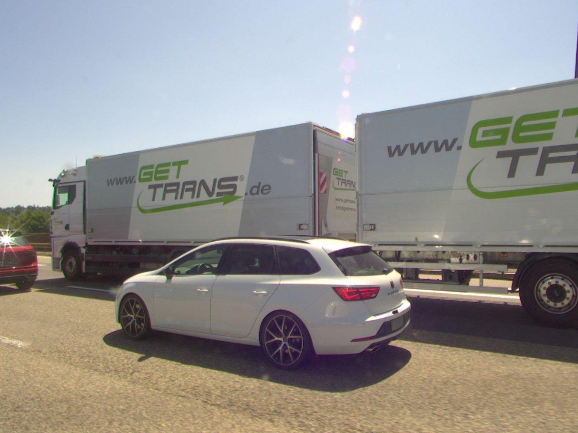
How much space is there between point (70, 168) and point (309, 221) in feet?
31.4

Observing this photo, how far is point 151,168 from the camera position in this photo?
11.8 metres

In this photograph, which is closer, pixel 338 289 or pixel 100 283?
pixel 338 289

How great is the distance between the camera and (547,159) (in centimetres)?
609

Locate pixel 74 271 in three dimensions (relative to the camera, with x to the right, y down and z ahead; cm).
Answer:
(-670, 168, 1383)

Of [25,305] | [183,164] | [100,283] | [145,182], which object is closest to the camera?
[25,305]

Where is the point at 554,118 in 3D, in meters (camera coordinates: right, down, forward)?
(4.03, -1.44, 6.07)

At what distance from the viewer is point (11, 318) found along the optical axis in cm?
786

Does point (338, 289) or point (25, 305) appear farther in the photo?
point (25, 305)

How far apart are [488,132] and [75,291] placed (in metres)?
10.5

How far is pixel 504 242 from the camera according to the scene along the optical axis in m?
6.66

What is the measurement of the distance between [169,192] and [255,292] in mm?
7186

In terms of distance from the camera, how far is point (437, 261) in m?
7.51

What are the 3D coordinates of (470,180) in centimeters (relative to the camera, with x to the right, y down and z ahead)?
(302, -57, 675)

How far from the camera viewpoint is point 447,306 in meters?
7.64

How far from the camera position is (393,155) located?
24.9 ft

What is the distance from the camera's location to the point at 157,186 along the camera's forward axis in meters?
11.6

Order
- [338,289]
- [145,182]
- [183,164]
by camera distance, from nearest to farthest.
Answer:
[338,289], [183,164], [145,182]

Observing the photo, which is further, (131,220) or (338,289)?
(131,220)

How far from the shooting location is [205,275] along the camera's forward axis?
5.42m

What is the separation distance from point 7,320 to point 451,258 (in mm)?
7835

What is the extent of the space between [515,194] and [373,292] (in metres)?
3.44

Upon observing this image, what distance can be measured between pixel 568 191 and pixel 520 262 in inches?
54.6
